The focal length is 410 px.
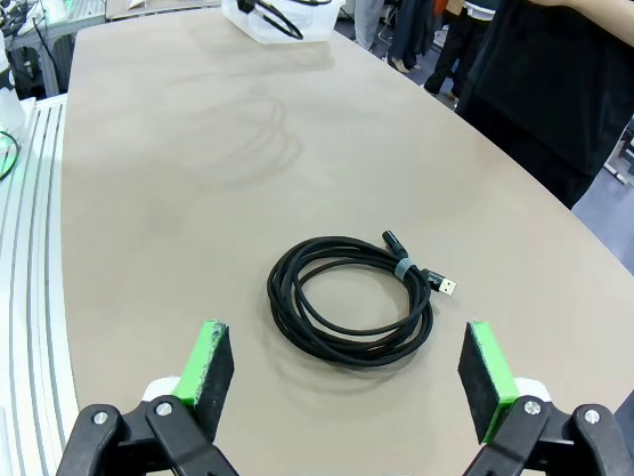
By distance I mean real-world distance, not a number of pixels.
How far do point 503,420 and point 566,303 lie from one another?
1.179ft

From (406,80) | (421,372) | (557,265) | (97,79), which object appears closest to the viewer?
(421,372)

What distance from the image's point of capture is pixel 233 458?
0.24m

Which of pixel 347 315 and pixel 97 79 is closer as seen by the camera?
pixel 347 315

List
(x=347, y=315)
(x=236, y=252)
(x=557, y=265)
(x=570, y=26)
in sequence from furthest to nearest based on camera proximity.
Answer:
(x=570, y=26) → (x=557, y=265) → (x=236, y=252) → (x=347, y=315)

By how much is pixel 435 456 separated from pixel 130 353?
0.24 meters

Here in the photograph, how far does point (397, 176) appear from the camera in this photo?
0.49 m

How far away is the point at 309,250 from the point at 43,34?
6.101 feet

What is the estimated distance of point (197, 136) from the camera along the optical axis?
0.50 meters

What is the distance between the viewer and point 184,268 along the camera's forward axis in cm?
35.0

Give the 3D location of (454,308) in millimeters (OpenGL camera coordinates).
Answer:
(124, -63, -353)

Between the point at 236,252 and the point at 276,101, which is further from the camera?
the point at 276,101

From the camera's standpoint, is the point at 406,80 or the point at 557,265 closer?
the point at 557,265

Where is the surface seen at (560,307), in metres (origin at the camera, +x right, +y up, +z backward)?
(0.251, -0.069, -0.367)

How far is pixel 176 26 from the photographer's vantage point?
0.85 m

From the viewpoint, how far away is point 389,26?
3.59 m

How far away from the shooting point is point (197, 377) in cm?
10.3

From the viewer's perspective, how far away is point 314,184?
0.46 m

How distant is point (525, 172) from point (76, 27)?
1.86 metres

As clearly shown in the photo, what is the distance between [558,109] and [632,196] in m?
2.57

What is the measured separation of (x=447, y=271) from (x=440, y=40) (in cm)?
391.3

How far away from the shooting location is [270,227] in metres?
0.40

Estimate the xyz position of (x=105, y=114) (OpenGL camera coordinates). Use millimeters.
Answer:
(-312, 185, -533)
